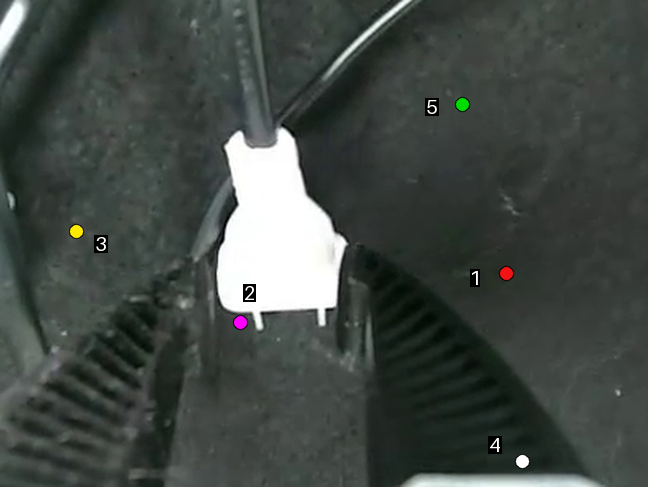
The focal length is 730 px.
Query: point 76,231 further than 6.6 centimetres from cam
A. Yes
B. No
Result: A
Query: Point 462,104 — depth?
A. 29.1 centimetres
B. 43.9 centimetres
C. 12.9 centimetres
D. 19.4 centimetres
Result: C
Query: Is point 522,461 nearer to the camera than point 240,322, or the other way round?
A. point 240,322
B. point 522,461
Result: B
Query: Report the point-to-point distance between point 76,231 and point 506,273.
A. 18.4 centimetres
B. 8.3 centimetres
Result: B
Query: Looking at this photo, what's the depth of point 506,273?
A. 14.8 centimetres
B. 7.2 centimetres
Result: A
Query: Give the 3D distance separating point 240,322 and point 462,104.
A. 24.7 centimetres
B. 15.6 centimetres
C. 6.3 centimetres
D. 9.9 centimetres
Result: C
